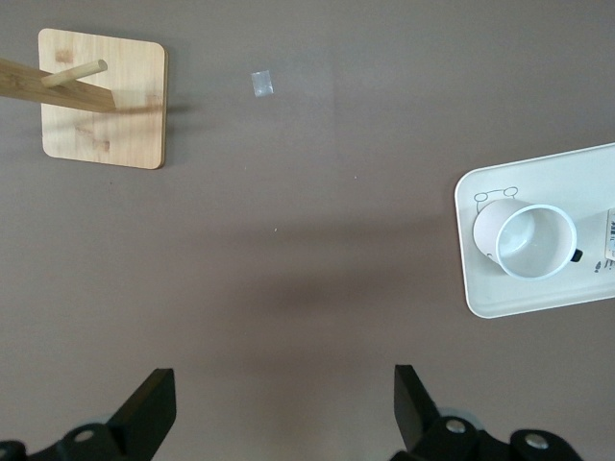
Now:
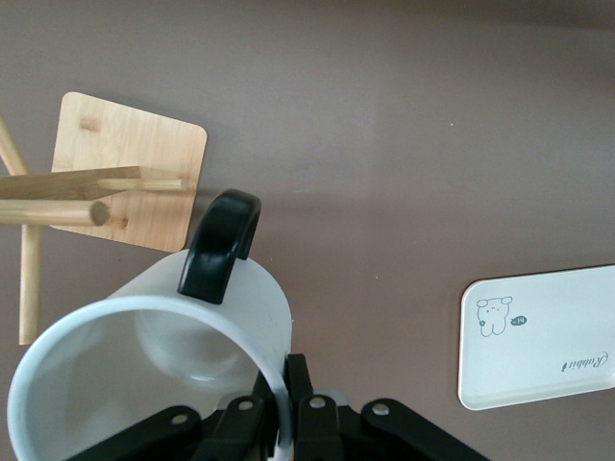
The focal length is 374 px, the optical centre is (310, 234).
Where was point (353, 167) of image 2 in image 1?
[312, 62]
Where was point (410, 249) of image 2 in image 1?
[387, 142]
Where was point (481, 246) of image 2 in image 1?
[470, 131]
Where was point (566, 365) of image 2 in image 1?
[599, 263]
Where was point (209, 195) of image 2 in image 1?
[178, 110]
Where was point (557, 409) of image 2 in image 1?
[594, 317]
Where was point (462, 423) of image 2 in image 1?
[476, 333]
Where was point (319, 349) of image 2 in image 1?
[306, 257]
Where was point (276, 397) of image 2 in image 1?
on the gripper
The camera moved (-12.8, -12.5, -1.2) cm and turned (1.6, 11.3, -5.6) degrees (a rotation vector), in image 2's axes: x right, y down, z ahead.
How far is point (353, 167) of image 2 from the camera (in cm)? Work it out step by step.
In image 1: (312, 62)
Lens distortion: small
Without the rotation = (312, 62) rotated by (-1.6, -11.3, 5.6) degrees = (254, 70)
Disparity in x = 254 - 353 = -99 px
Pixels from centre = 254 - 310 = -56 px
Depth = (focal length · move right - pixels from centre · move ahead) / disparity = (374 · (-12.8) - (-56) · (-1.2)) / (-99) = (-4787.2 - 67.2) / (-99) = -4854.4 / (-99) = 49.0 cm
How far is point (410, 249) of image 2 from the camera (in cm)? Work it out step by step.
In image 1: (387, 142)
Lens distortion: small
Without the rotation = (387, 142) rotated by (-1.6, -11.3, 5.6) degrees = (320, 159)
Disparity in x = 320 - 410 = -90 px
Pixels from centre = 320 - 310 = 10 px
Depth = (focal length · move right - pixels from centre · move ahead) / disparity = (374 · (-12.8) - 10 · (-1.2)) / (-90) = (-4787.2 - (-12)) / (-90) = -4775.2 / (-90) = 53.1 cm
